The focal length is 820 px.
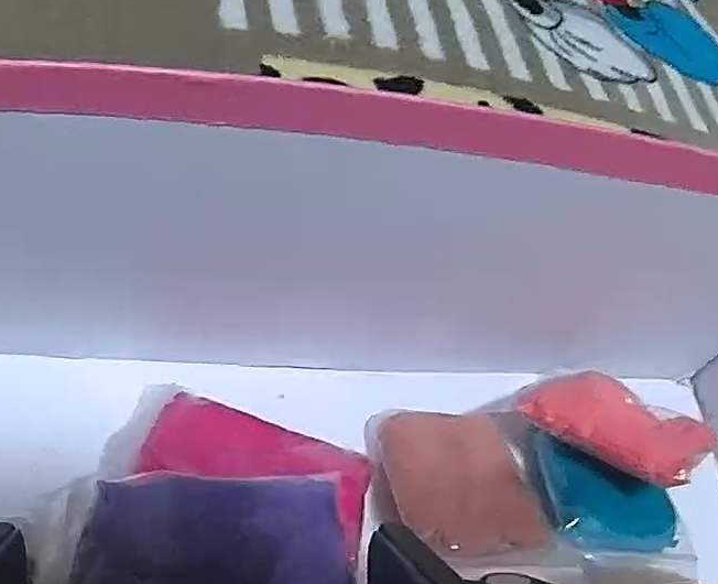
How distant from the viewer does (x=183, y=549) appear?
0.480 ft

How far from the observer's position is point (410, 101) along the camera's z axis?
174 millimetres

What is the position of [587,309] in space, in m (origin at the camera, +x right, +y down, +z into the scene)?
(0.070, 0.004, 0.246)

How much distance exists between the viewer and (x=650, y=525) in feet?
0.733

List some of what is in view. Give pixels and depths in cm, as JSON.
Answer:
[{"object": "pink box", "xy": [316, 105], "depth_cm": 17.1}]

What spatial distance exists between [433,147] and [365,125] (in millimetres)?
18

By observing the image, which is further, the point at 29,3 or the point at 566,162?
the point at 29,3

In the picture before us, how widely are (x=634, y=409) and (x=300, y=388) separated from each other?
0.333 feet

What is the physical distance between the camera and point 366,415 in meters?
0.247

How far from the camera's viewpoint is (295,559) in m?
0.149

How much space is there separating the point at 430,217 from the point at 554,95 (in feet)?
0.741

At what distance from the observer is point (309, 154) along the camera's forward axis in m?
0.180

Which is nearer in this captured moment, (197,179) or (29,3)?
(197,179)

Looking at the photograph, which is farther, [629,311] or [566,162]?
[629,311]

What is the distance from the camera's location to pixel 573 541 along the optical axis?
214 millimetres

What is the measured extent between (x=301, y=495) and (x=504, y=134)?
0.301 feet

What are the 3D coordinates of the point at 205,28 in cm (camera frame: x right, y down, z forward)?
(-6.5, -11.9, 35.1)

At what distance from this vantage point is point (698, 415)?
0.950ft
